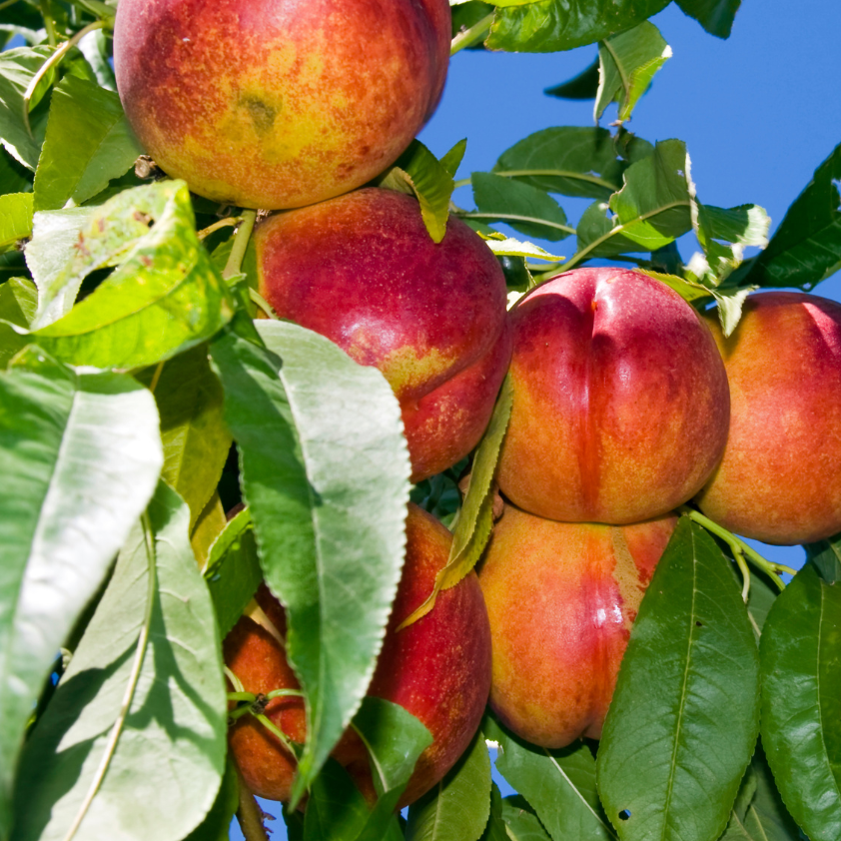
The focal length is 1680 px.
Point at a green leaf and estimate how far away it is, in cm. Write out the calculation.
Position in the image: (319, 507)
Opposite edges: (291, 324), (295, 803)
Apparent size = sqrt((295 - 291)^2 + (803 - 324)^2) = 479 px
Real size ≈ 9.1 cm
Distance from the camera = focal length * real size / apparent size = 1680 * 9.1 / 479 = 31.9 cm
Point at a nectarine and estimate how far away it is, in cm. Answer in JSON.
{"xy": [280, 35], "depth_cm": 39.1}
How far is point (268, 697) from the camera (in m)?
0.410
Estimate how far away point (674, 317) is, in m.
0.469
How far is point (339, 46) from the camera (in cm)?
39.5
